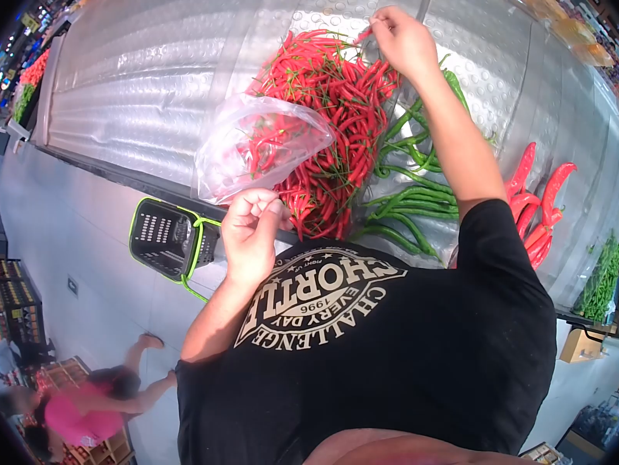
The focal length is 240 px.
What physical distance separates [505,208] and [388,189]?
0.287 m

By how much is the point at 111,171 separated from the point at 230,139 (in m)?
0.578

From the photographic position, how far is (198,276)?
1091mm

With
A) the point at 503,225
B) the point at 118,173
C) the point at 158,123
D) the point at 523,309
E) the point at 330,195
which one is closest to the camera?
the point at 523,309

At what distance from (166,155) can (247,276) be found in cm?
53.9

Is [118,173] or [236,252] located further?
[118,173]

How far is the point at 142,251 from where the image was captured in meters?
1.155

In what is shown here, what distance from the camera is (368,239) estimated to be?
22.60 inches

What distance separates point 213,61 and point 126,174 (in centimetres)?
49.1

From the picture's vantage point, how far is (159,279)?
1441 millimetres

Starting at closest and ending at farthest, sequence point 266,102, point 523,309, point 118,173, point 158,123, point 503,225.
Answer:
point 523,309 → point 503,225 → point 266,102 → point 158,123 → point 118,173

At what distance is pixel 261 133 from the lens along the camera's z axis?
50.6 centimetres

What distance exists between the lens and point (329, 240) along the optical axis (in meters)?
0.546

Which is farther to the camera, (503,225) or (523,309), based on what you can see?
(503,225)

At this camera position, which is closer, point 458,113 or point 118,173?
point 458,113

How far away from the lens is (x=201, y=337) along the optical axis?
1.070ft

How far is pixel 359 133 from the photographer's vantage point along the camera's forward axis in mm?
438

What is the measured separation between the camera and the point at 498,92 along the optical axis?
1.148ft

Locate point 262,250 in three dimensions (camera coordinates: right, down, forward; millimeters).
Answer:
(-56, 21, 281)

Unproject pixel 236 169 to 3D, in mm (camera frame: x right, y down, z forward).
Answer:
(-163, -139, 499)

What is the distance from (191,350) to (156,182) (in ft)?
1.795

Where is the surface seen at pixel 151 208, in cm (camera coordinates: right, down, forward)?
(-95.7, -14.0, 121.1)

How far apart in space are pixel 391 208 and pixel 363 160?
0.410 ft
